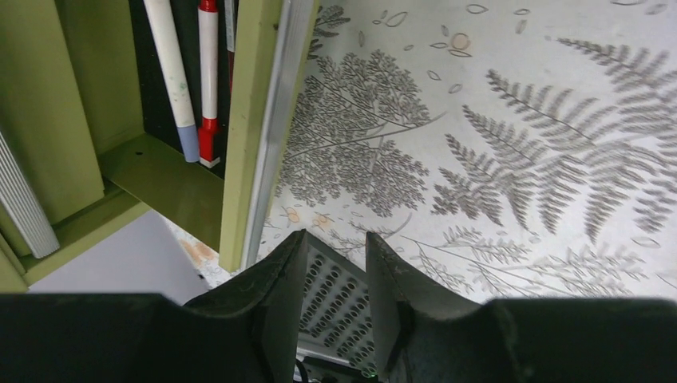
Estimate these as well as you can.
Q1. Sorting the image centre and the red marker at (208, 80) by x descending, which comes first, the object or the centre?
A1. the centre

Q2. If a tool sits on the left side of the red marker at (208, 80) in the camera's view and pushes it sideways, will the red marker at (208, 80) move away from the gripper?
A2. no

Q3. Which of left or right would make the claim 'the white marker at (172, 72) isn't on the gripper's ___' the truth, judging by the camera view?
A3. right

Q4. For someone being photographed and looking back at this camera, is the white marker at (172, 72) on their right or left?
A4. right

